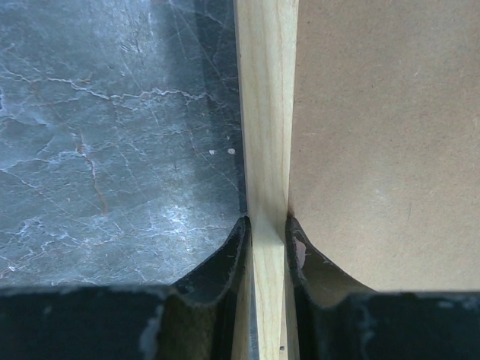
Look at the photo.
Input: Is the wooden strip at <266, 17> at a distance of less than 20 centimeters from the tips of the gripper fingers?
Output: Yes.
